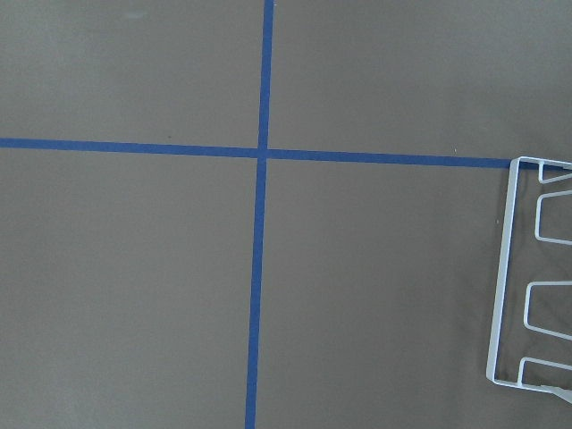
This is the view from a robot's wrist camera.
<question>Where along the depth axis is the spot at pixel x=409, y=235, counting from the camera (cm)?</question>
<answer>approx. 42.9 centimeters</answer>
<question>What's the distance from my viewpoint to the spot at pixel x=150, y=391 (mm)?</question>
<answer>approx. 418 millimeters</answer>
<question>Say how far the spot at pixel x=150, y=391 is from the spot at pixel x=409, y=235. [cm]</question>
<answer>approx. 30.8 centimeters</answer>
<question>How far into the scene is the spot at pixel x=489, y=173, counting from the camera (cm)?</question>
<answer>approx. 43.3 centimeters</answer>
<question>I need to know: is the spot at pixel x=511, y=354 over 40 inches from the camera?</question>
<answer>no</answer>
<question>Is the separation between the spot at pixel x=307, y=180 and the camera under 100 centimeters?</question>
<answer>yes</answer>
